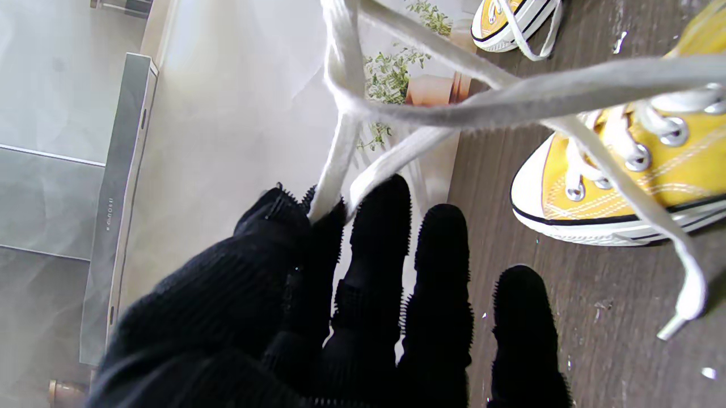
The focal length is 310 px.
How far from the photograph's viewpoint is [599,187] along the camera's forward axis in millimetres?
142

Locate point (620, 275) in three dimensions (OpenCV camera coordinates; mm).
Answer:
(142, 29, 161)

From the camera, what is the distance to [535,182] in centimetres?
18.7

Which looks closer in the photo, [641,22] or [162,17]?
[641,22]

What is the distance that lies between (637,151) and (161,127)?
1.979 ft

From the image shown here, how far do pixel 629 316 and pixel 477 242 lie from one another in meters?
0.19

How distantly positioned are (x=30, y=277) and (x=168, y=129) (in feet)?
1.13

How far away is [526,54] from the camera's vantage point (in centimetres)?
29.4

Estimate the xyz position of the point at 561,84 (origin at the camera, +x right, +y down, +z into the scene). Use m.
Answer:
(0.050, -0.032, 0.073)

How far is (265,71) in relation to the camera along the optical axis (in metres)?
0.53

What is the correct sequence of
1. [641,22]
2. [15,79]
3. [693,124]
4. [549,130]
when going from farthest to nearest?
[15,79] > [549,130] > [641,22] > [693,124]

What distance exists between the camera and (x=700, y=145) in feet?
0.32

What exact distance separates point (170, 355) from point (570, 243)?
0.759 feet

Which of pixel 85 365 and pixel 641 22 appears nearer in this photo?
pixel 641 22

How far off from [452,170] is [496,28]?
0.21 metres

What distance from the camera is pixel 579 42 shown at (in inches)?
9.54

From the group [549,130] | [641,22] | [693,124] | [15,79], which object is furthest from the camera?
[15,79]

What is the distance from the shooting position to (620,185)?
0.12 meters

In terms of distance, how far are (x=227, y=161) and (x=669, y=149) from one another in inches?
21.02

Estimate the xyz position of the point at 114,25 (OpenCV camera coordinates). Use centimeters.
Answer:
(-39.5, -32.5, 50.9)

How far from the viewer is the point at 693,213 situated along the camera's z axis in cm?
11.6

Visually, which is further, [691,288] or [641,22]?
[641,22]

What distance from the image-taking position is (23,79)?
0.50m
